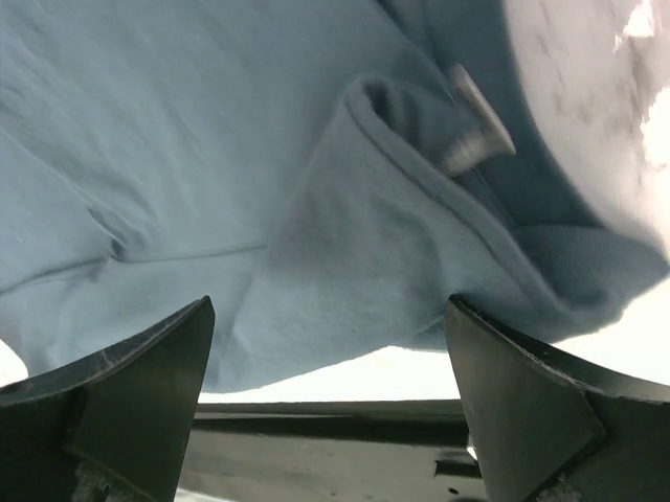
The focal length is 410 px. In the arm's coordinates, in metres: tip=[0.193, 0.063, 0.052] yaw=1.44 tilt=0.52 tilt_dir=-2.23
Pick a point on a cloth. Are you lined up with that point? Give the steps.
Cloth: at (241, 154)
Going straight down, the gripper lands at: (350, 278)
Gap right in the picture ≈ -0.060 m
Gap up in the picture ≈ 0.035 m
Picture right, in the arm's axes = (cos(yaw), sin(yaw)) = (cos(1.44), sin(1.44)) = (0.130, 0.991)
Picture up, in the arm's axes = (-sin(yaw), cos(yaw)) = (-0.991, 0.130)
Move = gap right × picture right + gap up × picture up = -0.060 × (0.130, 0.991) + 0.035 × (-0.991, 0.130) = (-0.042, -0.055) m
Goal = tip + move = (0.193, 0.063) + (-0.042, -0.055) = (0.151, 0.008) m
Distance to move = √((-0.042)² + (-0.055)²) = 0.069 m
Lined up (within 0.02 m)? 0.069 ≥ 0.02, so no
